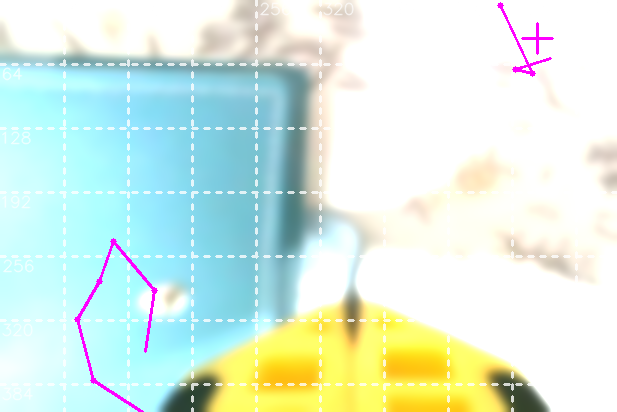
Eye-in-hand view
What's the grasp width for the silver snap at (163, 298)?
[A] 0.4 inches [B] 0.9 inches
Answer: A
